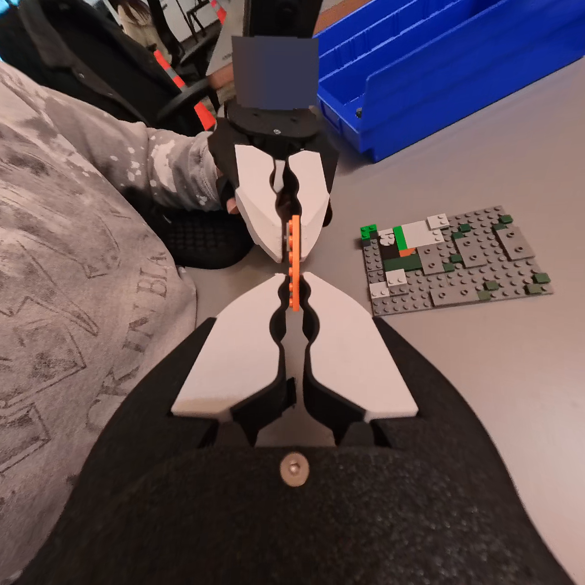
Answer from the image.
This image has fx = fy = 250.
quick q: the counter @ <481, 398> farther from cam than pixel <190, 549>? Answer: Yes
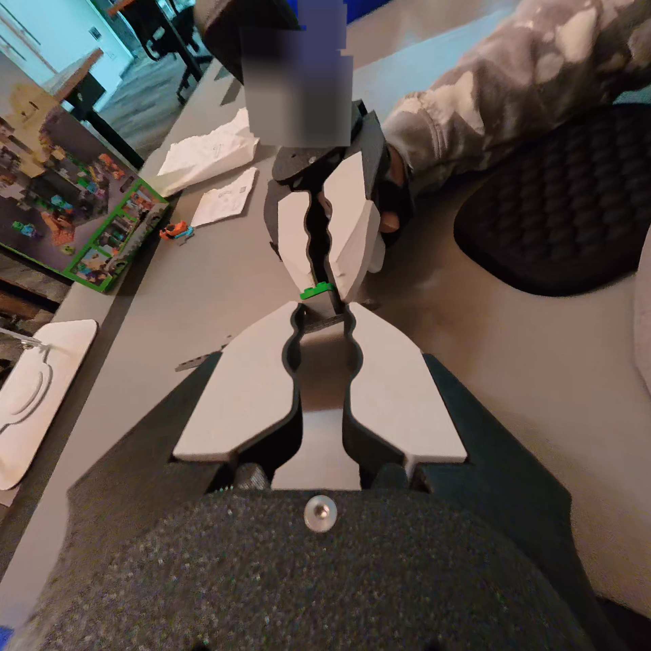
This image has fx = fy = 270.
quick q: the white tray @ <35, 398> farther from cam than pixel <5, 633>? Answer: Yes
